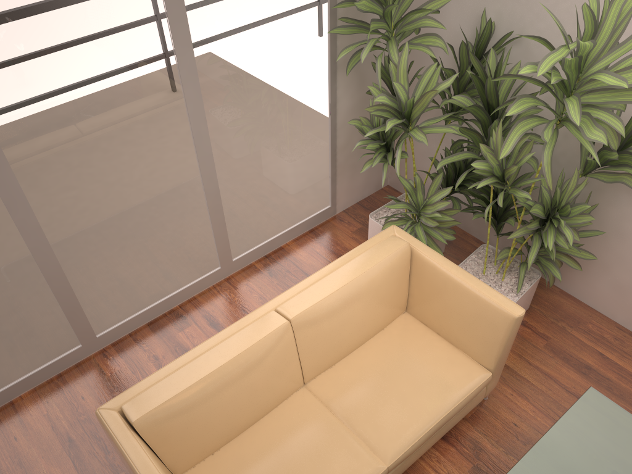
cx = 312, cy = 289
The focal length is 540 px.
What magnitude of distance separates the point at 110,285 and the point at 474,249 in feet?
8.31

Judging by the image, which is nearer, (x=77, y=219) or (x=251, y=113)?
(x=77, y=219)

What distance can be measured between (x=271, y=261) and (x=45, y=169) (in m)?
1.73

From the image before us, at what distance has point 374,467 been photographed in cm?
243

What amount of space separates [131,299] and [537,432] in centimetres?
250

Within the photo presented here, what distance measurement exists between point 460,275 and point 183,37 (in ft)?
5.90

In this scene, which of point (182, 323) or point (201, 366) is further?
point (182, 323)

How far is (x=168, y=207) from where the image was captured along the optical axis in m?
3.19

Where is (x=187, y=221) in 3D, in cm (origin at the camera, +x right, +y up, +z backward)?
(-76, 42, -335)

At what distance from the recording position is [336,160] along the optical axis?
156 inches

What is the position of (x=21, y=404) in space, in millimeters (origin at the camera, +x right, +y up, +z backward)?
(-1705, -674, -3200)

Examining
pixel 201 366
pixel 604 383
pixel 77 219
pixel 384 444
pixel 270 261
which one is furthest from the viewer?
pixel 270 261

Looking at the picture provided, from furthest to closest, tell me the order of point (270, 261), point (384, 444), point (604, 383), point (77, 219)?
point (270, 261)
point (604, 383)
point (77, 219)
point (384, 444)

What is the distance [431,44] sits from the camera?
292cm

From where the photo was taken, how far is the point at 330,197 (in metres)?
4.15

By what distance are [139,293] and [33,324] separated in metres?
0.63

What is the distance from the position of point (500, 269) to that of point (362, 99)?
1.50 meters

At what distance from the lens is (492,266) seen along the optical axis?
3476 millimetres

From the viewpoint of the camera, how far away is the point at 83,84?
249 centimetres

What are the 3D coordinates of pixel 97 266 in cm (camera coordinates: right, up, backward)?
(-122, 13, -309)

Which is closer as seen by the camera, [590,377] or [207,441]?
[207,441]

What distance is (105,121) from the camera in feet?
8.72

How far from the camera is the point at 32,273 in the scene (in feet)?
9.34
